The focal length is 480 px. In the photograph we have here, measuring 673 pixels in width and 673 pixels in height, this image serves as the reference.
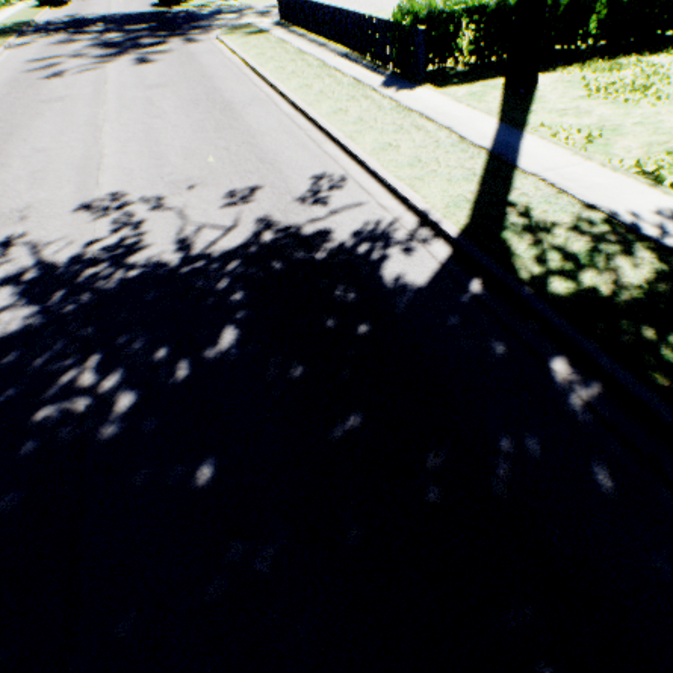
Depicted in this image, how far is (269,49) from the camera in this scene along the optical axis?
17204mm

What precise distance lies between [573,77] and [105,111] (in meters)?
12.2

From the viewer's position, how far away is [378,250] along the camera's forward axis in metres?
6.21

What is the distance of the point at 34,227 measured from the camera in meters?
7.47

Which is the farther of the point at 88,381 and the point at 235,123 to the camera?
the point at 235,123

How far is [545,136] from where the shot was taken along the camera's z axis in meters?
8.54

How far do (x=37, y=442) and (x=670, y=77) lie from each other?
14945 millimetres

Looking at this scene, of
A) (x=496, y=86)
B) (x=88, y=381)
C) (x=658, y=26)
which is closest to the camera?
(x=88, y=381)

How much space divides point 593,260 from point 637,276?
49 cm

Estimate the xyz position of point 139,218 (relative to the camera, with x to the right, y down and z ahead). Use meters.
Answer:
(-2.97, -1.82, 7.43)

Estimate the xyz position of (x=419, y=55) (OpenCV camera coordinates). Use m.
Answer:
(2.19, -7.38, 12.06)

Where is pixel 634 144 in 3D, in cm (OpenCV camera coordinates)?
(539, -349, 823)

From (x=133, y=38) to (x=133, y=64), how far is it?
6545mm

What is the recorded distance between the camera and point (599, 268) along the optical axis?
209 inches

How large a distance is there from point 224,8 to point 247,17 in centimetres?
550

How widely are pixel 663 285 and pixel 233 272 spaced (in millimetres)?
4903

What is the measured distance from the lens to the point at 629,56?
13.1 meters

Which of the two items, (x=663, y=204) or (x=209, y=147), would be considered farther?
(x=209, y=147)

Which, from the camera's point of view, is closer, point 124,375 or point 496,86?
point 124,375

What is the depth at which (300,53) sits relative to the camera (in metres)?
16.2

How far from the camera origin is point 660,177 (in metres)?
7.10

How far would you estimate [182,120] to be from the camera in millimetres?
11307

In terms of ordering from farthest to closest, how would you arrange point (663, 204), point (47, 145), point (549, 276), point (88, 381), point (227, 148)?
1. point (47, 145)
2. point (227, 148)
3. point (663, 204)
4. point (549, 276)
5. point (88, 381)
